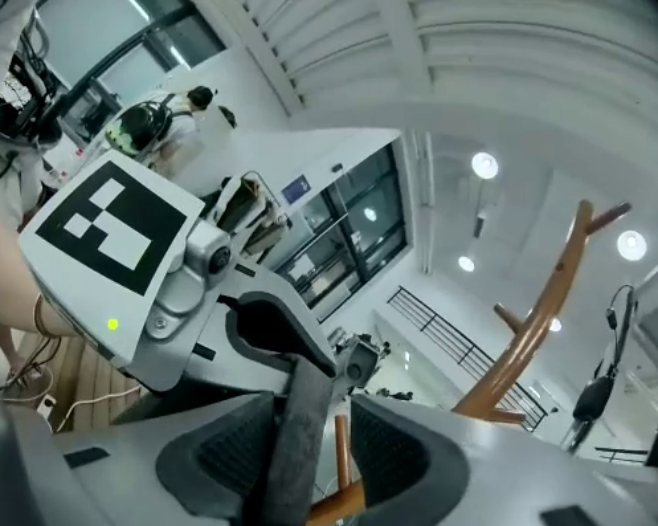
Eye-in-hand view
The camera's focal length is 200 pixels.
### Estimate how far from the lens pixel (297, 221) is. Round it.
3.7 m

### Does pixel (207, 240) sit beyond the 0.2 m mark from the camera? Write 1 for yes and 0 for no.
0

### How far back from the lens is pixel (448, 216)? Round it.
4.4 m

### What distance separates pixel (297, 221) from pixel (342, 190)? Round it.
1.1 m

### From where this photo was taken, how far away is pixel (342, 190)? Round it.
3.8 m

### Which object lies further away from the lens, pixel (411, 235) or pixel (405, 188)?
Pixel (411, 235)

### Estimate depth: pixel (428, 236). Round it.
5.0 m

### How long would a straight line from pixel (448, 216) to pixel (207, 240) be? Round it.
5.2 m

